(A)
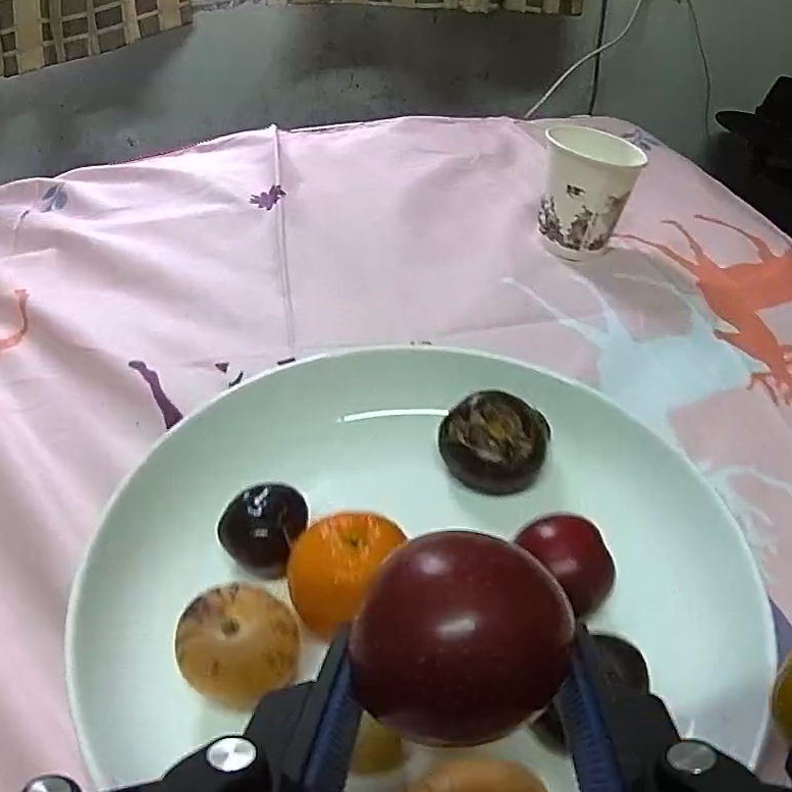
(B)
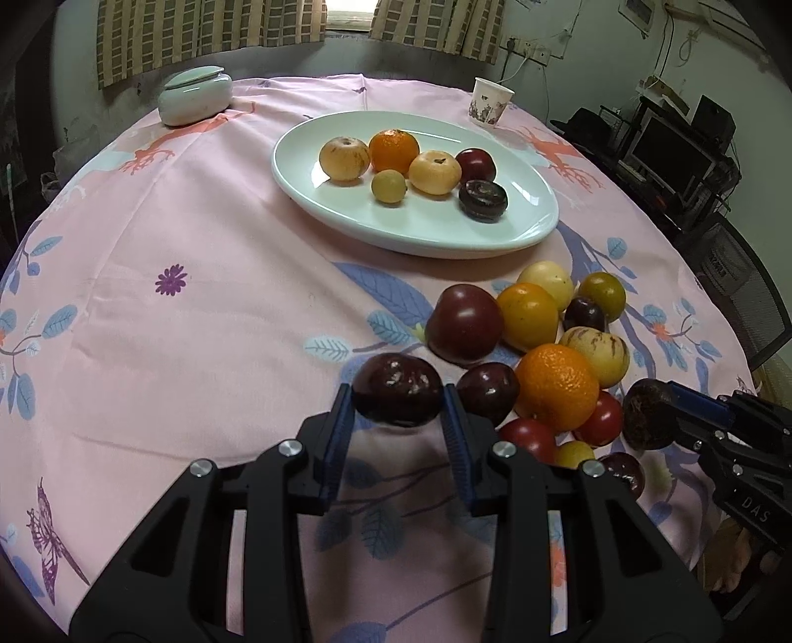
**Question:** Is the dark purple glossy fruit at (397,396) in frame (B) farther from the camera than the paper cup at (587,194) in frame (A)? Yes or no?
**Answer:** no

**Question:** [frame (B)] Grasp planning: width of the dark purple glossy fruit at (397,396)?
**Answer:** approx. 0.034 meters

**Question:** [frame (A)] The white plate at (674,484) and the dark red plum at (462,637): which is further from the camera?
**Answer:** the white plate

